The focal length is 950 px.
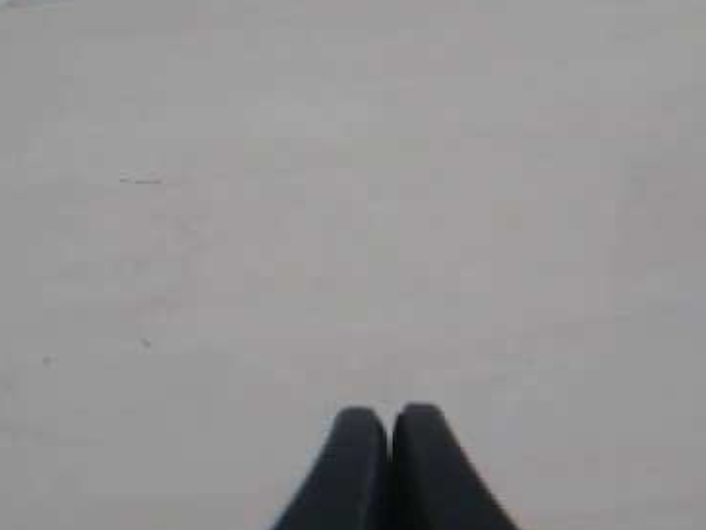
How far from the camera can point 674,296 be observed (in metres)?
0.357

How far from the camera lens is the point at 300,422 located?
0.337 metres

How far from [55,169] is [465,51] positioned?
0.228 m

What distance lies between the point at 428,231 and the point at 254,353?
9.4cm

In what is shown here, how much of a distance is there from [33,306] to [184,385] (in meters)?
0.090

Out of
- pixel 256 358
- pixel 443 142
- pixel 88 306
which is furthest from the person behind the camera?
pixel 443 142

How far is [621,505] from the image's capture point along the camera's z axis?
0.293m

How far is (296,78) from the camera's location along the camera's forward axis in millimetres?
529

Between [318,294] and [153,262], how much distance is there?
8.0cm

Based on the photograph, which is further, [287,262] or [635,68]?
[635,68]

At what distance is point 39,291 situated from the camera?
0.415 metres

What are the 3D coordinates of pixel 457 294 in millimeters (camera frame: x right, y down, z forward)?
(41, 12, 375)

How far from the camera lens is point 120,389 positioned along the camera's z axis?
1.190ft

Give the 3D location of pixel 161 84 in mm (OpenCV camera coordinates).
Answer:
(-109, -103, 545)

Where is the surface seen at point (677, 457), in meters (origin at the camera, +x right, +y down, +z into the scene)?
(0.103, 0.061, 0.303)

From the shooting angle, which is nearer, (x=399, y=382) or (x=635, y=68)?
(x=399, y=382)

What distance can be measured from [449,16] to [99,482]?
0.351 meters

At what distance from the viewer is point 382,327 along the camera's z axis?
367mm

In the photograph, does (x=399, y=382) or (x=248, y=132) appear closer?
(x=399, y=382)

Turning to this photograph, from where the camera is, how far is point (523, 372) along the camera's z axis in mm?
339

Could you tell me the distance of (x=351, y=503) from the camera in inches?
3.61

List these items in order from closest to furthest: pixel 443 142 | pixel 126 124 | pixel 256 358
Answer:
pixel 256 358 → pixel 443 142 → pixel 126 124

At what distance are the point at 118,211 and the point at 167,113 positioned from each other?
88mm
